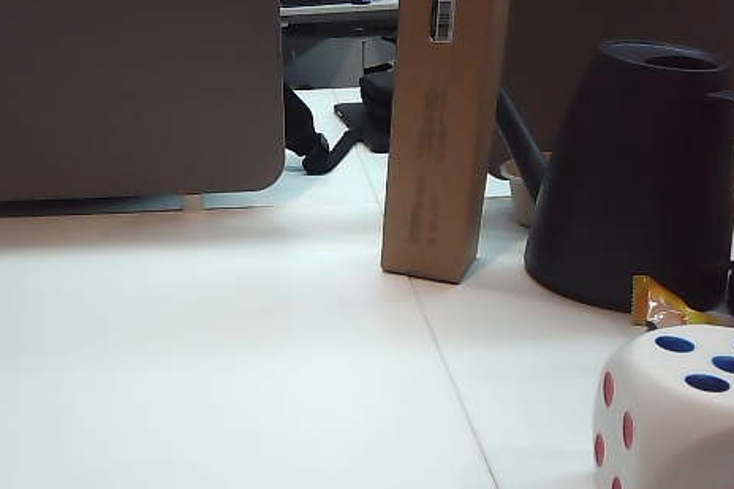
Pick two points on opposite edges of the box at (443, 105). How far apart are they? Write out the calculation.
True size ≈ 7.5 cm
Endpoints: (393, 100), (494, 110)
Size in pixels = √((494 - 393)² + (110 - 100)²) = 101 px
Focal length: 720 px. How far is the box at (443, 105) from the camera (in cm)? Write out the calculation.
Depth = focal length · true size / size in pixels = 720 · 7.5 / 101 = 53.5 cm
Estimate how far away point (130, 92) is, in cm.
70.7
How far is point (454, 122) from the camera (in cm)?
53.3
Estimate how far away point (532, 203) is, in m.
0.693
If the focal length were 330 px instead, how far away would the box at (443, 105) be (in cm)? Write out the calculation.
Depth = focal length · true size / size in pixels = 330 · 7.5 / 101 = 24.5 cm
